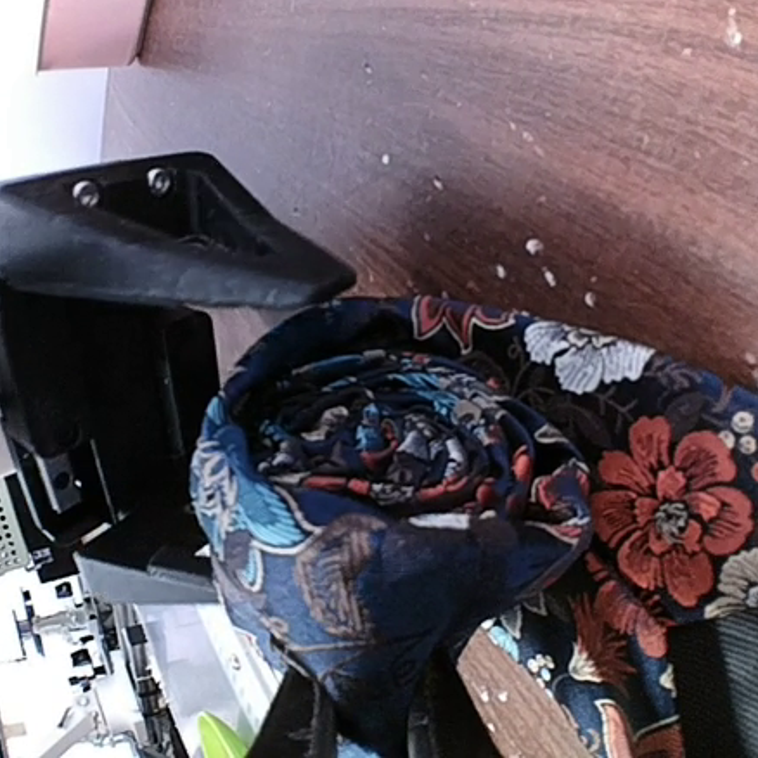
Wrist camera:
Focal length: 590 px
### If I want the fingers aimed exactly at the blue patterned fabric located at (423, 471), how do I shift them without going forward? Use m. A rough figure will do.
0.01 right, then 0.04 up

